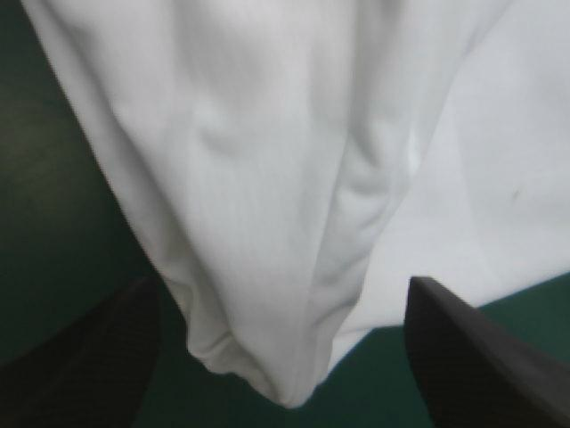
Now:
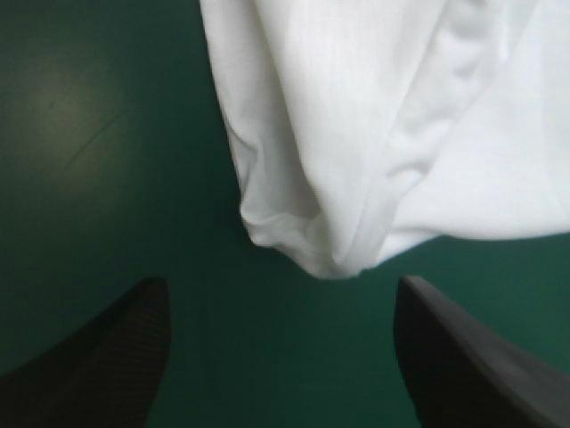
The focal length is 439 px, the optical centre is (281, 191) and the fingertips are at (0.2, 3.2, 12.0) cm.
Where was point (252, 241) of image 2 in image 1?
[206, 370]
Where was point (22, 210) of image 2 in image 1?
out of view
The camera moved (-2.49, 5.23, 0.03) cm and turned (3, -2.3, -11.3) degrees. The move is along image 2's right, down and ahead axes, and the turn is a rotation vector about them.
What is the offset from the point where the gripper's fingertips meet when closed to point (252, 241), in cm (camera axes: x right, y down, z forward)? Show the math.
Match in image 1: (206, 370)
Lens distortion: small
Corrected for the turn = (206, 370) rotated by (-3, 2.3, 11.3) degrees = (186, 379)
Shift in y = 379 − 241 = 138 px
Pixels from centre = 379 − 191 = 188 px
Depth = (focal length × move down − pixels from centre × move ahead) / shift = (439 × 5.23 − 188 × 0.03) / 138 = (2295.97 − 5.64) / 138 = 2290.33 / 138 = 16.6 cm
Right of the camera = (x − centre x) × depth / focal length = (252 − 281) × 16.6 / 439 = -1.1 cm
Down from the camera = (y − centre y) × depth / focal length = (241 − 191) × 16.6 / 439 = 1.9 cm
Offset = (right, down, depth) − fingertips = (-1.1, 1.9, 16.6) − (0.2, 3.2, 12.0) = (-1.3, -1.3, 4.6) cm
Would the fingertips close on that exact spot? no
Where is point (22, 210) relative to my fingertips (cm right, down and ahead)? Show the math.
Match in image 1: out of view, so can't triangulate
Depth by eye ≈ 16.3 cm
Right of the camera = (x − centre x) × depth / focal length = (22 − 281) × 16.3 / 439 = -9.6 cm
Down from the camera = (y − centre y) × depth / focal length = (210 − 191) × 16.3 / 439 = 0.7 cm
Offset = (right, down, depth) − fingertips = (-9.6, 0.7, 16.3) − (0.2, 3.2, 12.0) = (-9.8, -2.5, 4.3) cm
Would the fingertips close on that exact spot? no
